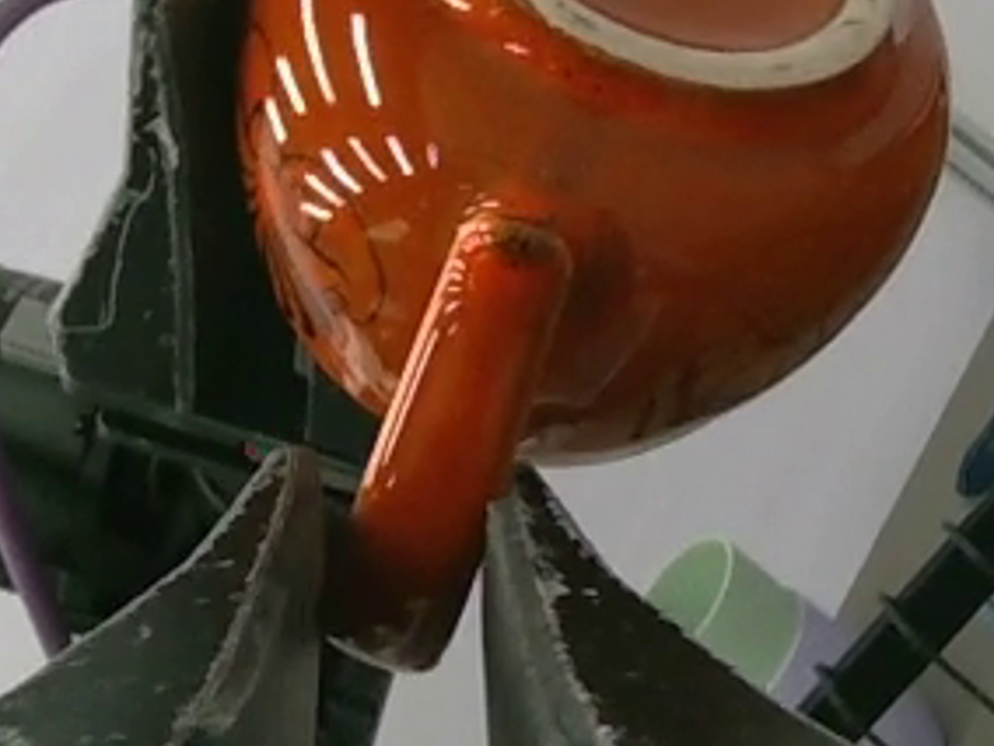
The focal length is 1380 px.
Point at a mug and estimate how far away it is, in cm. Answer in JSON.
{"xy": [596, 75], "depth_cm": 13.4}
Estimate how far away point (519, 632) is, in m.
0.098
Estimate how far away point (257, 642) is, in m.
0.093
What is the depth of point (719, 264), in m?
0.139
